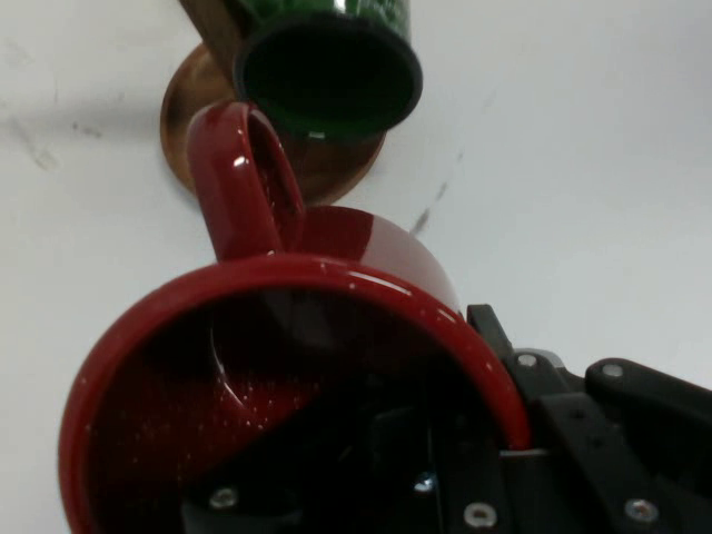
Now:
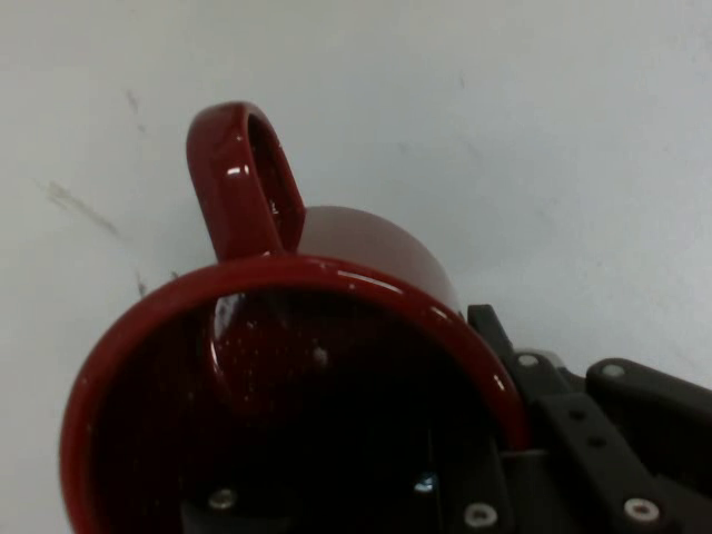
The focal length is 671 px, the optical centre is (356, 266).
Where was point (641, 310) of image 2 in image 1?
hidden
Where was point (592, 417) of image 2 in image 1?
on the gripper
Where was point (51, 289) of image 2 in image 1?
hidden
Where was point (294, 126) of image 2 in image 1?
hidden
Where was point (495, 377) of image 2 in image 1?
moved
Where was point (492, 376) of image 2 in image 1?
moved
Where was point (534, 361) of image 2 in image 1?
on the gripper
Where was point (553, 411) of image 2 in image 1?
on the gripper
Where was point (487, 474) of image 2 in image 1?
on the gripper
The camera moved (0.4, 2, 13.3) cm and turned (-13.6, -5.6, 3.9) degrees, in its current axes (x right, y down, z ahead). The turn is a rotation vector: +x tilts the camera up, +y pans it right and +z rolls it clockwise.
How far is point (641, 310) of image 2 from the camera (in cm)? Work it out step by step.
Same point in image 1: hidden, so can't triangulate
Estimated depth ≈ 22.0 cm
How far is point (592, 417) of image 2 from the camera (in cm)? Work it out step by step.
Same point in image 1: it moves with the camera, so can't triangulate
Estimated depth ≈ 11.7 cm
